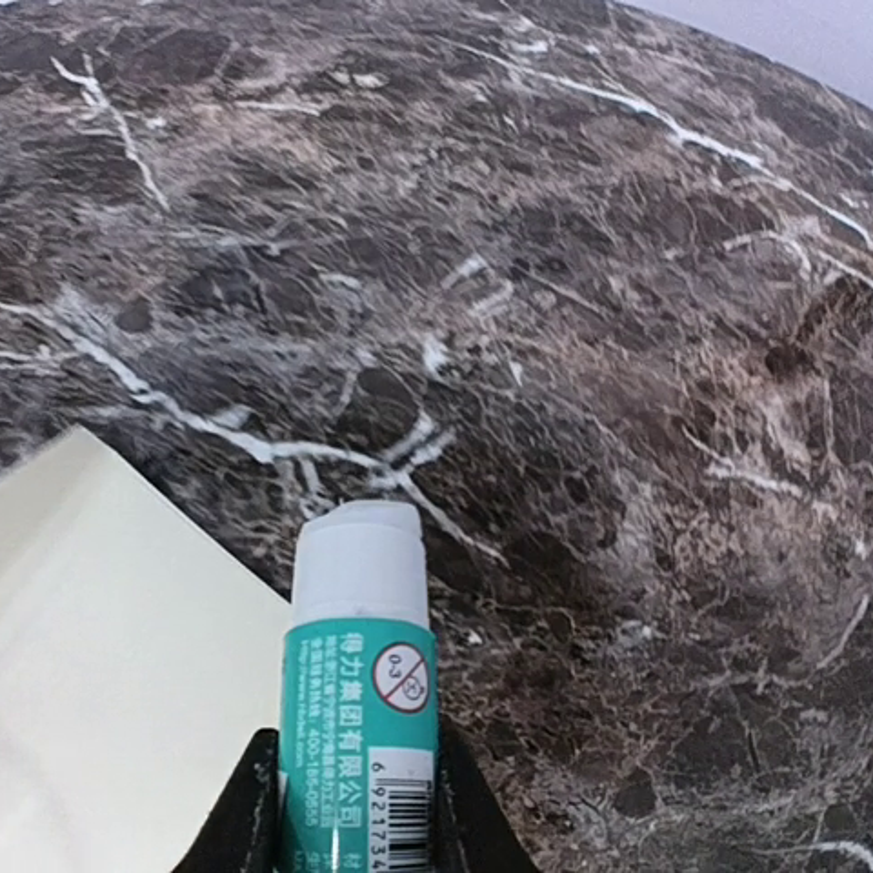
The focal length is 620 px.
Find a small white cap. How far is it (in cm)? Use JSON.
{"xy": [359, 553], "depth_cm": 9.1}
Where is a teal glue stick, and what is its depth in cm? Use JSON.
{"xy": [359, 704], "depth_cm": 7.6}
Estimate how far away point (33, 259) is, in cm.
24.0
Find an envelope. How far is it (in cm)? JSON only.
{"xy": [51, 662], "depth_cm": 18.0}
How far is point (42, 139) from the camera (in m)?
0.27
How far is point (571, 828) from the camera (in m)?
0.16
